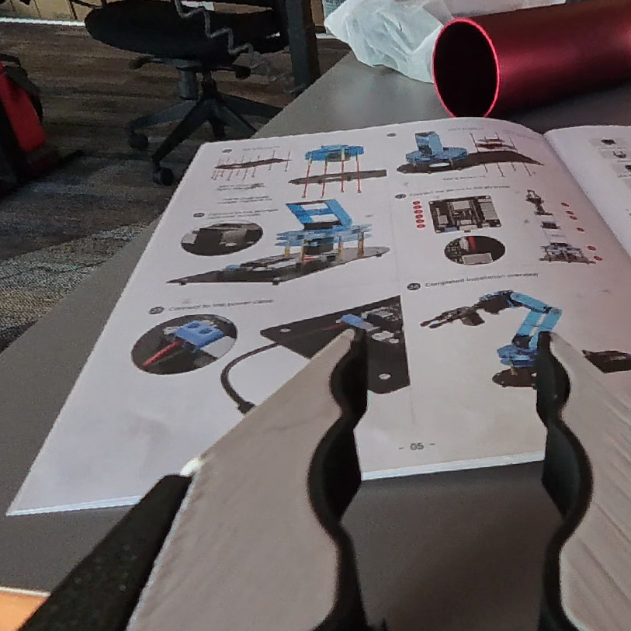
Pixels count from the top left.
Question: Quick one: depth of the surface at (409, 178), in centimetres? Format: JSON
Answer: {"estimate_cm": 32.9}

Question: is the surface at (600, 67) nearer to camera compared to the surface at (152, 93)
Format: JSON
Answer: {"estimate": true}

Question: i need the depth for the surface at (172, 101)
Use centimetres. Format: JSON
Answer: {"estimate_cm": 318.4}

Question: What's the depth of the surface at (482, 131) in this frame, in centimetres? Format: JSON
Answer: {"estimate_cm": 37.6}

